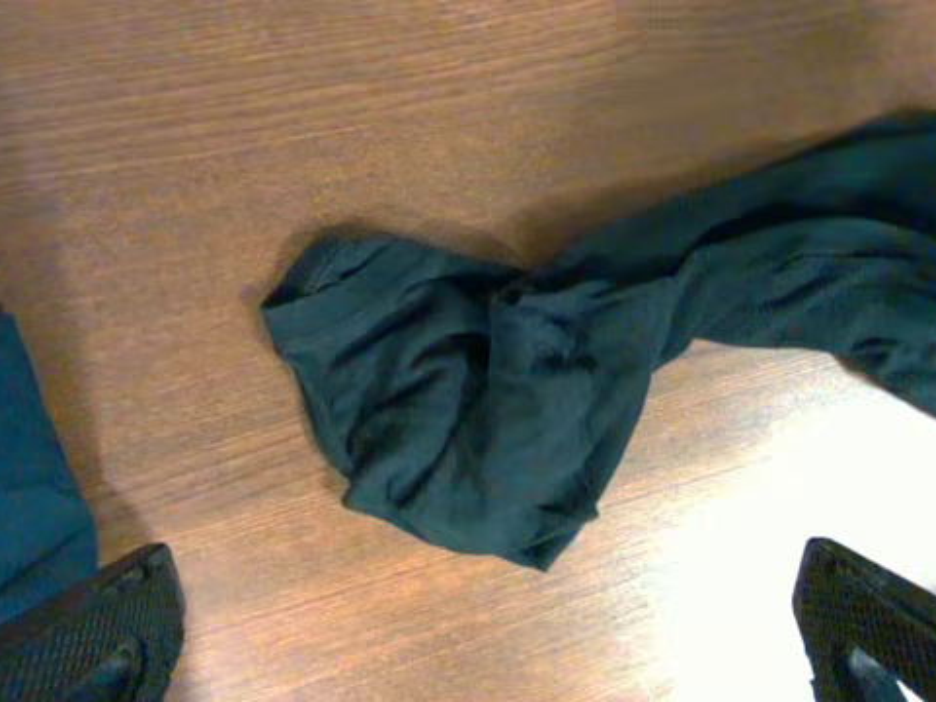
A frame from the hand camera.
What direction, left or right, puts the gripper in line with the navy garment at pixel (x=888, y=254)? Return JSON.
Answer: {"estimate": "right"}
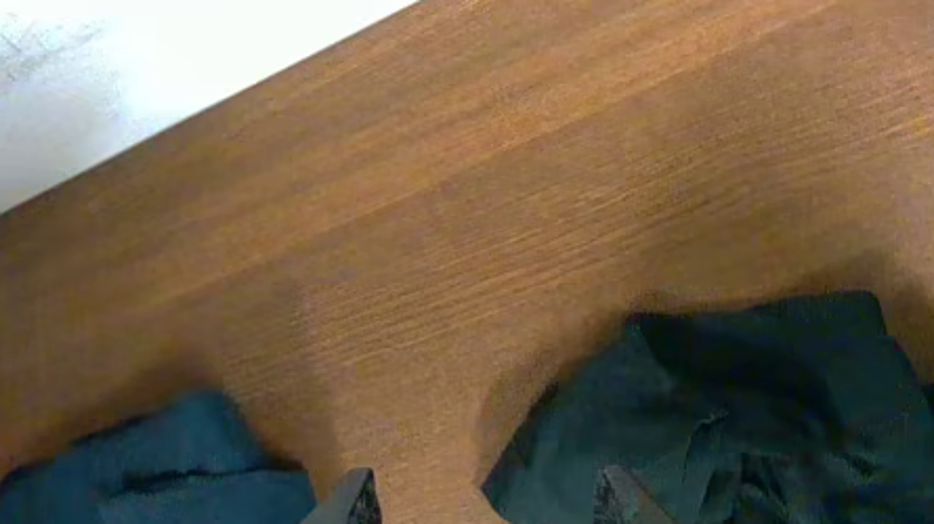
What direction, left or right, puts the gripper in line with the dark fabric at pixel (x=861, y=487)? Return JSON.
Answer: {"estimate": "right"}
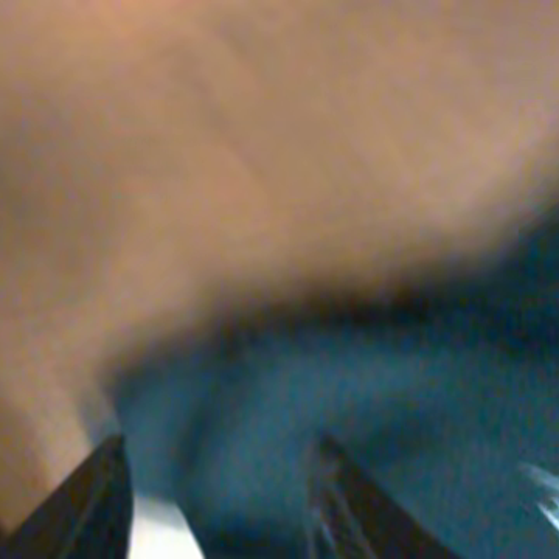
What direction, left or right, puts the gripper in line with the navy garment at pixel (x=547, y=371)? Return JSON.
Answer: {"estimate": "right"}
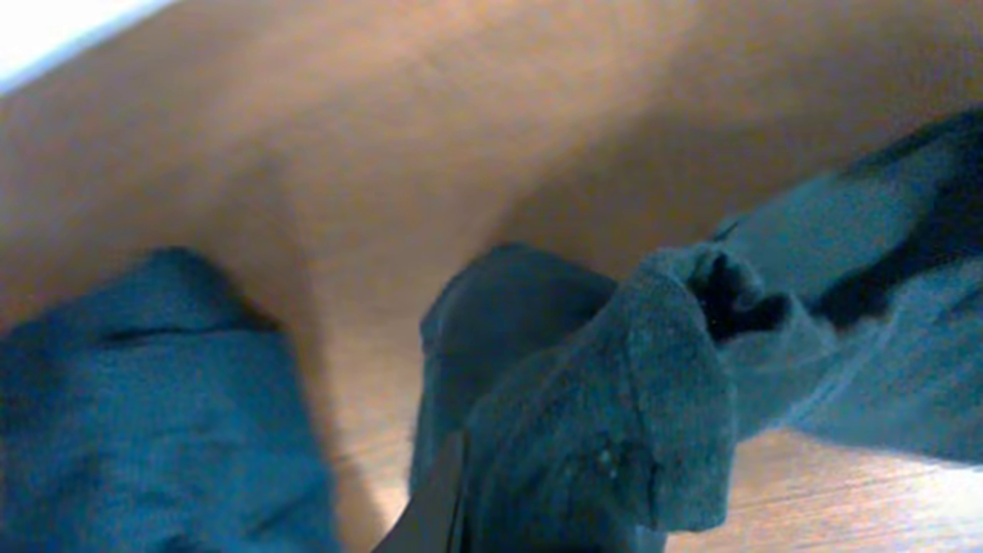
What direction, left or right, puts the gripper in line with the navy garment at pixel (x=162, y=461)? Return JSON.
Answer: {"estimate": "left"}
